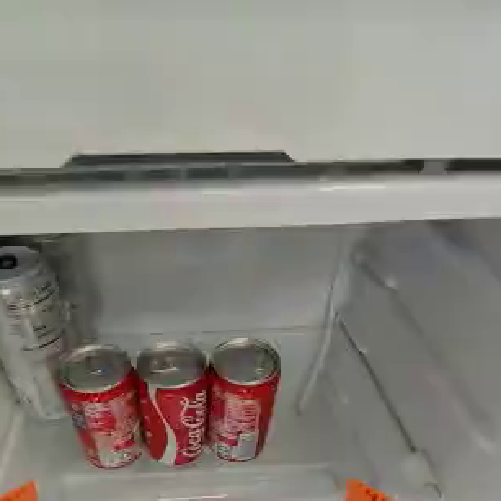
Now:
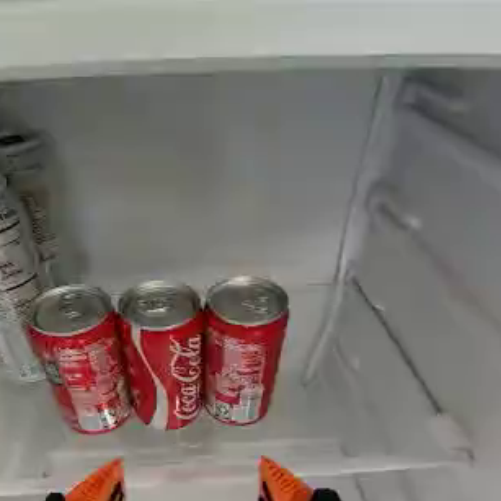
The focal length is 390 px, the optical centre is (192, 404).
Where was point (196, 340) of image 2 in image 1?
[202, 394]
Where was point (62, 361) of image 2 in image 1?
[89, 412]
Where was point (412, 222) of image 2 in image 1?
[390, 283]
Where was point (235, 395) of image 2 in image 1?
[235, 438]
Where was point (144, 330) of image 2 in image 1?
[159, 388]
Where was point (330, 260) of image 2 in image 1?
[321, 305]
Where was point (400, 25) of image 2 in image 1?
[362, 207]
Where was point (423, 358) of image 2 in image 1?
[400, 403]
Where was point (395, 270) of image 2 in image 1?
[377, 322]
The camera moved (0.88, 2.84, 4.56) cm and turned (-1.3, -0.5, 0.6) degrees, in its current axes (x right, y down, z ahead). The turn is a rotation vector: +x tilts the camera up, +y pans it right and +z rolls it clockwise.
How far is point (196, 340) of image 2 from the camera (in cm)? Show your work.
Same point in image 1: (202, 394)
Lens distortion: small
Without the rotation = (202, 394) rotated by (1.3, 0.5, -0.6) degrees = (205, 385)
Shift in y = 385 - 340 = 45 px
Pixels from centre = 385 - 404 = -19 px
Depth = (focal length * move down - pixels from centre * move ahead) / shift = (390 * 2.84 - (-19) * 4.56) / 45 = (1107.6 - (-86.64)) / 45 = 1194.24 / 45 = 26.5 cm
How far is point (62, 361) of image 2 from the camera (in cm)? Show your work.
Same point in image 1: (89, 412)
Lens distortion: small
Without the rotation = (89, 412) rotated by (1.3, 0.5, -0.6) degrees = (93, 404)
Shift in y = 404 - 361 = 43 px
Pixels from centre = 404 - 404 = 0 px
Depth = (focal length * move down - pixels from centre * move ahead) / shift = (390 * 2.84 - 0 * 4.56) / 43 = (1107.6 - 0) / 43 = 1107.6 / 43 = 25.8 cm
